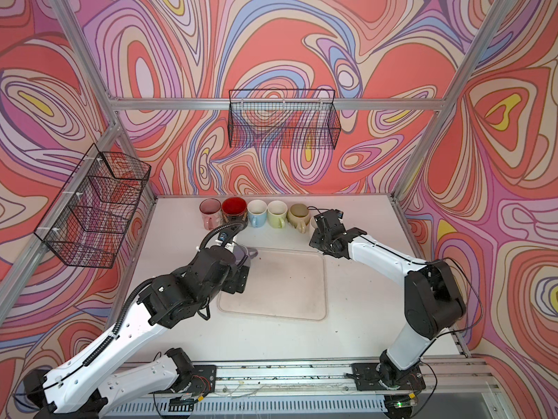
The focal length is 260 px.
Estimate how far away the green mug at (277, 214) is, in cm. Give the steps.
Physical size ≈ 11.9 cm
Edges: (277, 200), (277, 229)
Size in pixels = 229 − 200 = 29 px
Depth = focal length × physical size ÷ size in pixels = 260 × 11.9 ÷ 29 = 106.7 cm
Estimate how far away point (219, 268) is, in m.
0.48
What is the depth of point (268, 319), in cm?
86.5
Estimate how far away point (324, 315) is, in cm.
86.8
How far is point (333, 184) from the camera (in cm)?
123.5
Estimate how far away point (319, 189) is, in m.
1.25
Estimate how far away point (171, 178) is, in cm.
118.6
